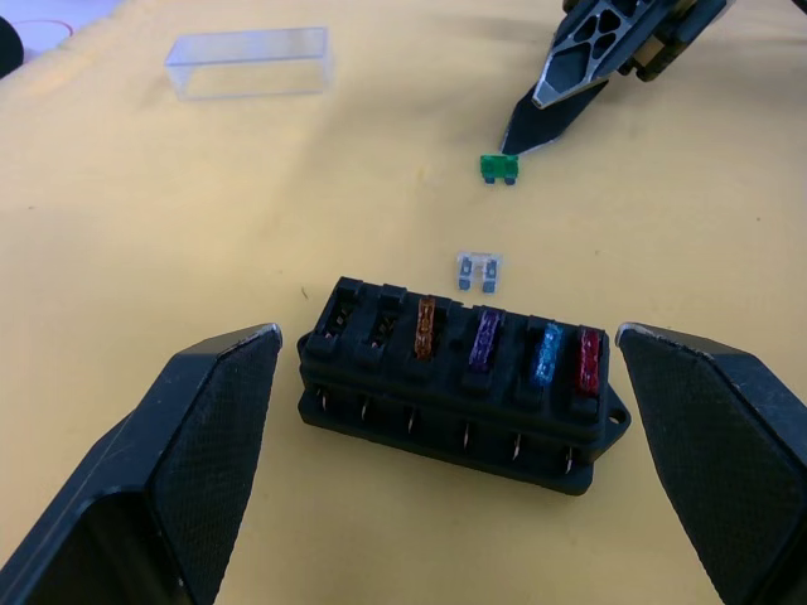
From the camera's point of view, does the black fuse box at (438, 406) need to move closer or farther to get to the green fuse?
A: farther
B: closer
A
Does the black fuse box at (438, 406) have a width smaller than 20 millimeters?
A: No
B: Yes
A
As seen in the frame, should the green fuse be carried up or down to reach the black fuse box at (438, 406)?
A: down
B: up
A
